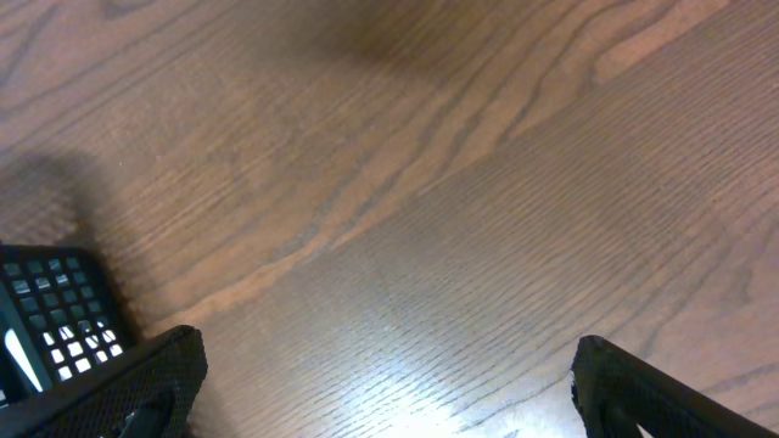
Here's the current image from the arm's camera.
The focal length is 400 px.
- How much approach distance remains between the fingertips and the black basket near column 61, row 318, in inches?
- Around 5.2 in to go.
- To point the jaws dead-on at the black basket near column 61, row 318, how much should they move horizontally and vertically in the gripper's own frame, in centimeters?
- The gripper should go 21.4 cm left and 9.6 cm down.
